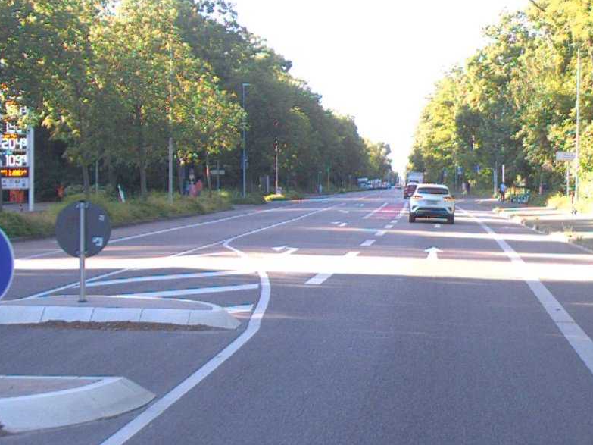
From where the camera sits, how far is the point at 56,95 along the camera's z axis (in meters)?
39.2

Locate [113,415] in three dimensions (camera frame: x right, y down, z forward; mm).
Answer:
(-1173, 1196, 8265)

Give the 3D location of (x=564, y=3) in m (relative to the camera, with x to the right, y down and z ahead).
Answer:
(15.73, -12.29, 70.47)

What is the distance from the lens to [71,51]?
38759mm

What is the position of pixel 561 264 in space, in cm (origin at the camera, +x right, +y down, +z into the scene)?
(512, 78, 2332)

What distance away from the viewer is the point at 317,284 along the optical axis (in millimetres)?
18401

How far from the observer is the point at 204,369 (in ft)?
33.6

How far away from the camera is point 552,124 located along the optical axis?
75.6 metres

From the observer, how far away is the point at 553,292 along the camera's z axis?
17.6 meters

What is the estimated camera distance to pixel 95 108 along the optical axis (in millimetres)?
47572

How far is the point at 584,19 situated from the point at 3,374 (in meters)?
61.5

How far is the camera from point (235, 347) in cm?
1158

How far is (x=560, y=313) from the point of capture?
14.6 m
